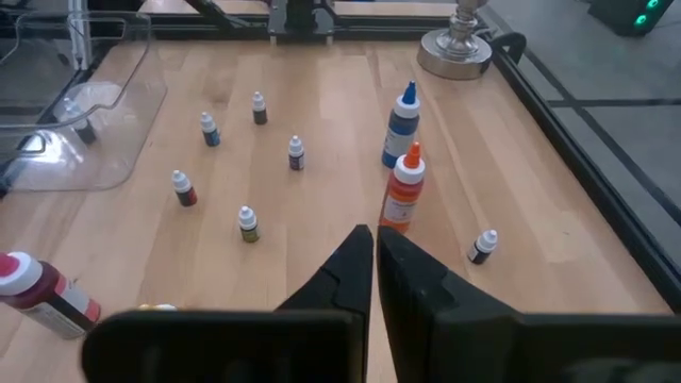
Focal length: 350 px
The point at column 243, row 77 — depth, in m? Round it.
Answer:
0.58 metres
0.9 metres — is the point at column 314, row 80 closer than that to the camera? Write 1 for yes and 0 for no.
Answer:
1
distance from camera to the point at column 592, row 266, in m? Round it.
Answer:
0.37 metres
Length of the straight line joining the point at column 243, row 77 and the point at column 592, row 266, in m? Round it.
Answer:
0.56 metres
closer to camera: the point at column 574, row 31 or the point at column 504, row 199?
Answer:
the point at column 504, row 199
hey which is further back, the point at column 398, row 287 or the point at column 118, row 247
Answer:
the point at column 118, row 247
